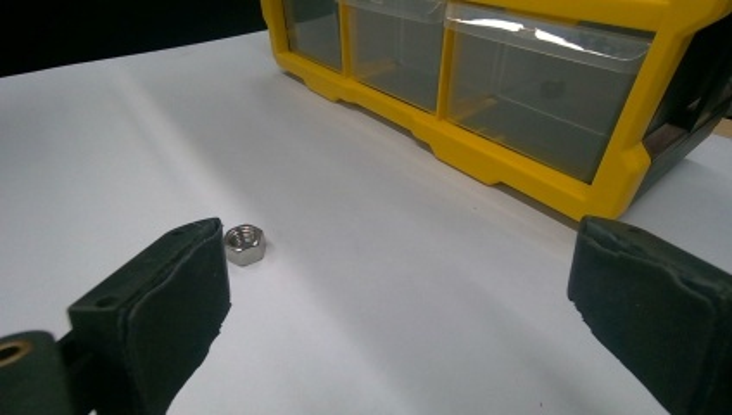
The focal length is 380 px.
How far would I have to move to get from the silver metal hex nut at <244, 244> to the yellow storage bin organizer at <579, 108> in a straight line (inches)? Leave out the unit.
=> 7.9
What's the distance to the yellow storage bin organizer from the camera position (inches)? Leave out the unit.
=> 8.0
